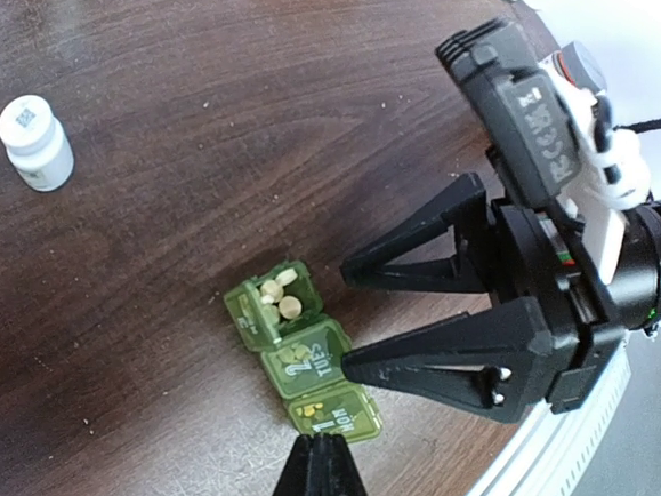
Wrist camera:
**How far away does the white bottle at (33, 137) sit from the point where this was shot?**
approximately 12.5cm

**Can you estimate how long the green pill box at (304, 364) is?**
approximately 4.1cm

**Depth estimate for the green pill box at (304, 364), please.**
approximately 16.7cm

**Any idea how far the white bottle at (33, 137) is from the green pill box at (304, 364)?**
approximately 15.4cm

